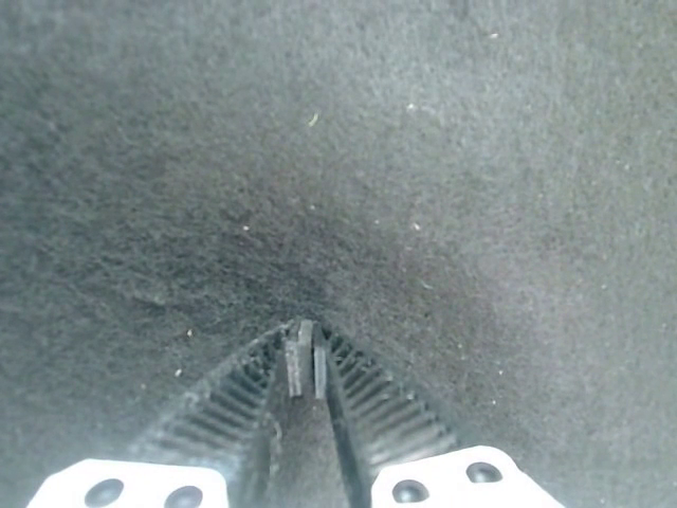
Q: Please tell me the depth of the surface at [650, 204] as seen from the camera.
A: Depth: 0.141 m.
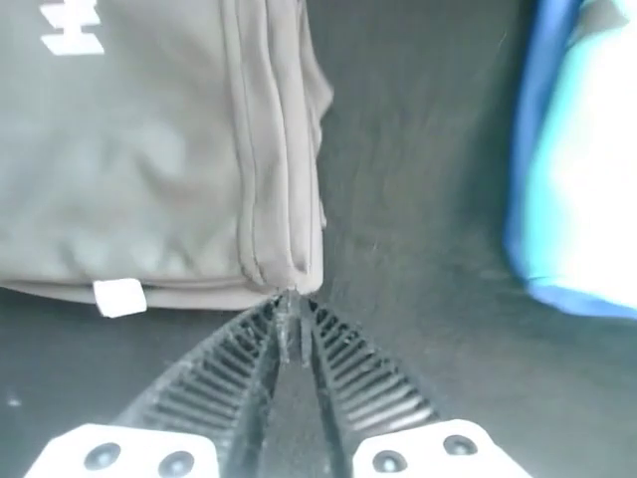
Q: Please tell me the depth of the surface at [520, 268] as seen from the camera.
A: Depth: 0.196 m.
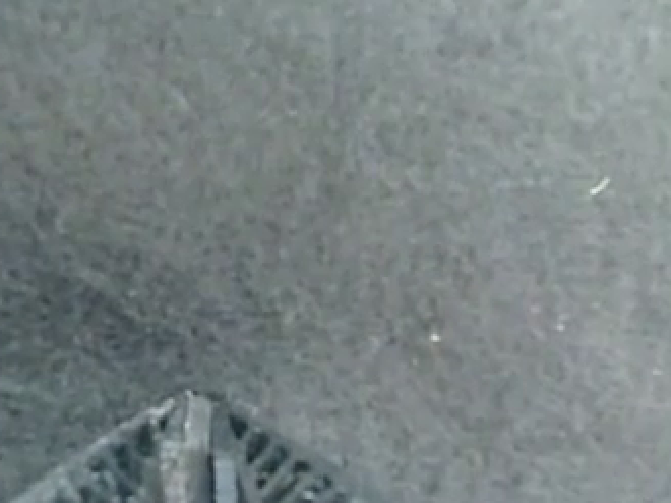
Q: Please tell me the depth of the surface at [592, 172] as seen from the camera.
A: Depth: 0.125 m.
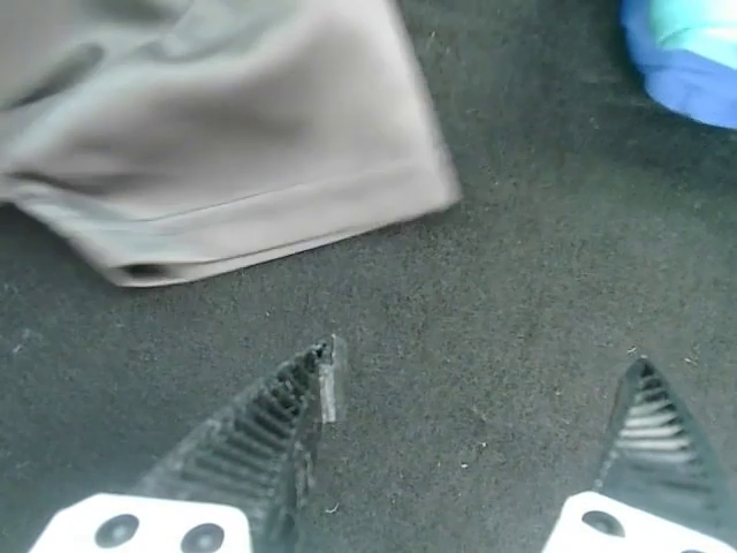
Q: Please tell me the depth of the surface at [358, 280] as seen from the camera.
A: Depth: 0.173 m.
